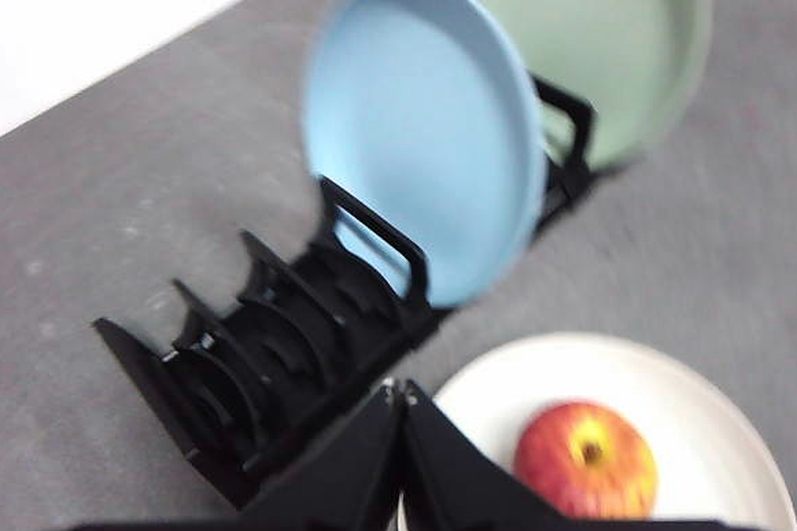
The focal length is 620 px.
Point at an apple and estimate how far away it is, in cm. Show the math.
Position in the image: (583, 458)
Edge pixels: (515, 460), (653, 460)
Span in the image = 653 - 515 = 138 px
Physical span ~ 6.5 cm
Distance = focal length * physical span / span in the image = 620 * 6.5 / 138 = 29.2 cm
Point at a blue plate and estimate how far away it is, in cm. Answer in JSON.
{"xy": [424, 120], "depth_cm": 40.7}
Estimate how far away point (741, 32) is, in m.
0.568
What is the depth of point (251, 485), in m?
0.375
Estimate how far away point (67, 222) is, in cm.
54.8
